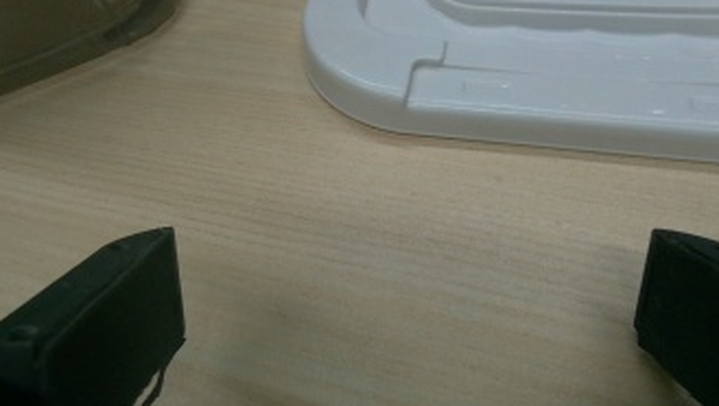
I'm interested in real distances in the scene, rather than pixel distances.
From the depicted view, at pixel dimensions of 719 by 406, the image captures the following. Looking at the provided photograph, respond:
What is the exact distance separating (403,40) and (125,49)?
0.332ft

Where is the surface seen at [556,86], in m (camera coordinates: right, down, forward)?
(0.052, -0.031, 0.125)

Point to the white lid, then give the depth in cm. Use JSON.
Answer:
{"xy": [602, 49], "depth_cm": 13.5}

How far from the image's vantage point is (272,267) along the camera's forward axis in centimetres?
11.8

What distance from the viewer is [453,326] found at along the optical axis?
10.5cm

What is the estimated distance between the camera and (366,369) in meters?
0.10

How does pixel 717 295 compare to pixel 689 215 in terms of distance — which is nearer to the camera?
pixel 717 295

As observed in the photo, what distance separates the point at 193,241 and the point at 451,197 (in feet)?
0.22

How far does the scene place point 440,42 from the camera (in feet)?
0.45

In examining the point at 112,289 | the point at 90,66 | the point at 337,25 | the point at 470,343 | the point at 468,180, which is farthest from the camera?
the point at 90,66

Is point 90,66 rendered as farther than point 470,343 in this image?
Yes

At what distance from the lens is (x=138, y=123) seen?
0.15m

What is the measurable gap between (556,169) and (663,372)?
0.172 ft

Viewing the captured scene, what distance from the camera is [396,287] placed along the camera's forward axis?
11.1cm

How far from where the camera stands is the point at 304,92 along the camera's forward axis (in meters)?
0.15

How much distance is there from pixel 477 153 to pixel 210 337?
0.08 m

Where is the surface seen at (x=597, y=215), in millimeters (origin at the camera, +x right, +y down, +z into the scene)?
(58, 3, 114)

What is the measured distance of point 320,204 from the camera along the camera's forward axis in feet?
0.41
